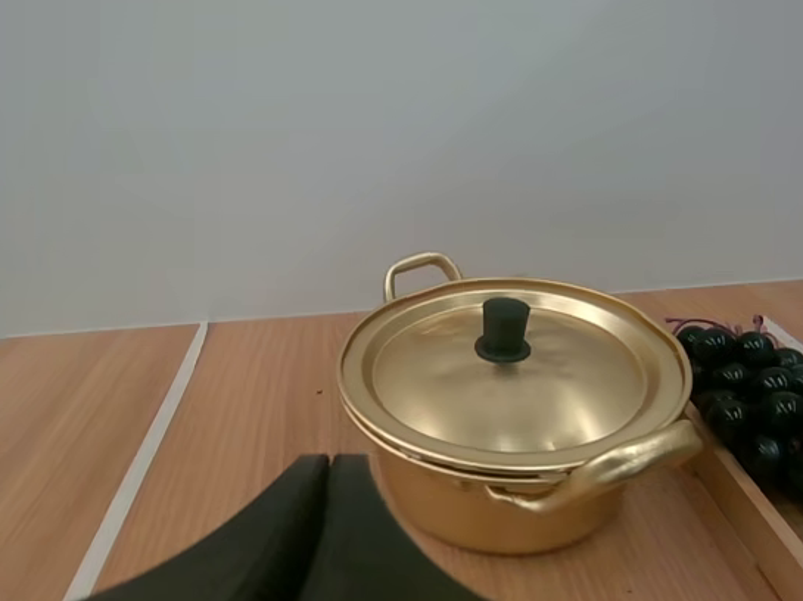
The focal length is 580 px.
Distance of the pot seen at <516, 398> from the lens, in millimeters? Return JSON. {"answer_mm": 256}
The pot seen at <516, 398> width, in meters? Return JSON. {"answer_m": 0.16}
